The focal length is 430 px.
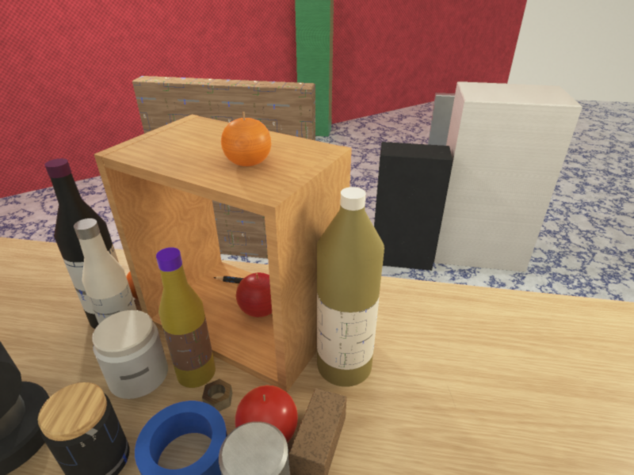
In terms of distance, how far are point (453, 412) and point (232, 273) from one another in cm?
47.4

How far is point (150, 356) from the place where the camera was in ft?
2.047

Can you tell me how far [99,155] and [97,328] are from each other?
24.5cm

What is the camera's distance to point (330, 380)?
2.184 feet

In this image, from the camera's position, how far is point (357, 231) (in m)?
0.530

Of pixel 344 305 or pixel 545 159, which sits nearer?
pixel 344 305

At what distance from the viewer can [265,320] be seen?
761 mm

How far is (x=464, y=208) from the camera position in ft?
6.588

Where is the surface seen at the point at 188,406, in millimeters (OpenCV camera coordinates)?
(-172, 226, 582)

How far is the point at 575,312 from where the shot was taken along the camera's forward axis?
0.798 meters

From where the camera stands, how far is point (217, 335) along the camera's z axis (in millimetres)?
732

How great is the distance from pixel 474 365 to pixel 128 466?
0.522 meters

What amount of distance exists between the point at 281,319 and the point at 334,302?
0.237ft

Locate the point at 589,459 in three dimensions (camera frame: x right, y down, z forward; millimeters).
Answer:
(357, 291, 570)

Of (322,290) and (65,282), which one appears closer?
(322,290)

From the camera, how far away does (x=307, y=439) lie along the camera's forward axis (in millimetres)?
540

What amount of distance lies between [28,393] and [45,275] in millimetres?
345

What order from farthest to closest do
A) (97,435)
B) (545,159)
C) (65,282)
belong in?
1. (545,159)
2. (65,282)
3. (97,435)

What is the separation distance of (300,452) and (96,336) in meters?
0.324

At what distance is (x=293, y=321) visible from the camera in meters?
0.605

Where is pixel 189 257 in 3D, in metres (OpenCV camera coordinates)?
(-0.238, 0.038, 0.808)

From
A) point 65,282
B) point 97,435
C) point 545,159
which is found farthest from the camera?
point 545,159
